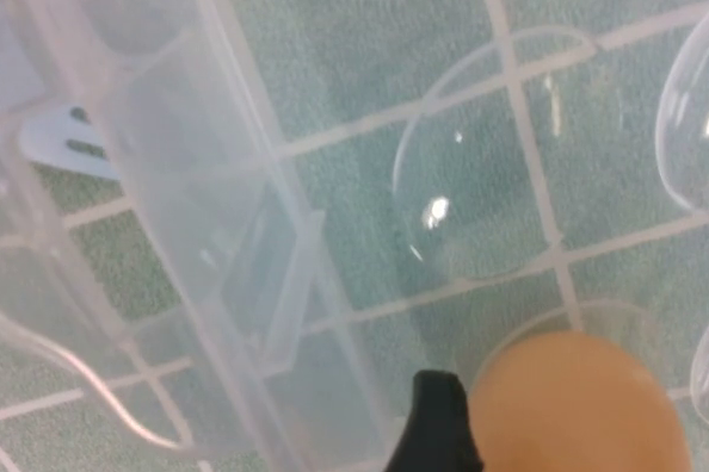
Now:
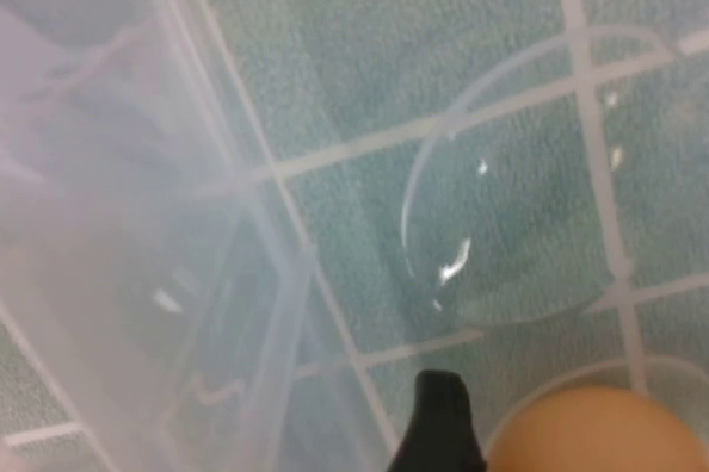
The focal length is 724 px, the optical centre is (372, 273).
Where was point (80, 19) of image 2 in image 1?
[118, 36]
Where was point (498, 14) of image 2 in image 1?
[442, 26]
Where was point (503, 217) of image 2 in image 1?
[456, 191]
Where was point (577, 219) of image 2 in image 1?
[515, 192]
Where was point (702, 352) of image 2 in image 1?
[628, 305]
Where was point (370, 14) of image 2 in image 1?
[343, 28]
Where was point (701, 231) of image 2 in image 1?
[616, 200]
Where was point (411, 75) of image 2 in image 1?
[377, 75]
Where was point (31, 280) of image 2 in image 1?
[72, 255]
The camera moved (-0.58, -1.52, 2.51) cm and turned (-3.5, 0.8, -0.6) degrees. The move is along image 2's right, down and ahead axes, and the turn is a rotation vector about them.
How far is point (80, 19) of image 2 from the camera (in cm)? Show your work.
In image 1: (118, 36)
Lens distortion: small
Corrected for the turn = (118, 36) rotated by (3.5, -0.8, 0.6) degrees = (104, -18)
Shift in y = -18 - 19 = -37 px
Pixels from centre = -18 - 273 = -291 px
Depth = (focal length * move down - pixels from centre * move ahead) / shift = (724 * (-1.52) - (-291) * 2.51) / (-37) = (-1100.48 - (-730.41)) / (-37) = -370.07 / (-37) = 10.0 cm
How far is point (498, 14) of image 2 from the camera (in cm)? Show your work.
In image 1: (442, 26)
Lens distortion: small
Corrected for the turn = (442, 26) rotated by (3.5, -0.8, 0.6) degrees = (436, -23)
Shift in x = 436 - 498 = -62 px
Pixels from centre = 436 - 372 = 64 px
Depth = (focal length * move right - pixels from centre * move ahead) / shift = (724 * (-0.58) - 64 * 2.51) / (-62) = (-419.92 - 160.64) / (-62) = -580.56 / (-62) = 9.4 cm
